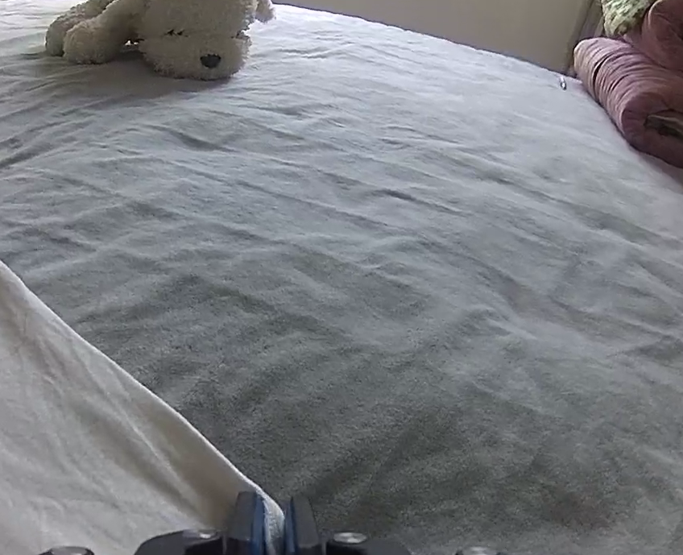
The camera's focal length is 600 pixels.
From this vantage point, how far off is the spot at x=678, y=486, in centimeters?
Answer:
approximately 19.4 centimeters
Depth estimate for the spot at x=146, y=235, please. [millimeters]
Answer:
approximately 279 millimeters
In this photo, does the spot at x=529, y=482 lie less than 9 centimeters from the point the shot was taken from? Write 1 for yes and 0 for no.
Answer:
0
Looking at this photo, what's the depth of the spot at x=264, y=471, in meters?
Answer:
approximately 0.166 meters
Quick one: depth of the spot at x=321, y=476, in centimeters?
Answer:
approximately 16.9 centimeters
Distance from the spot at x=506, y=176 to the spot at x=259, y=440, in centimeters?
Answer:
approximately 37.0 centimeters
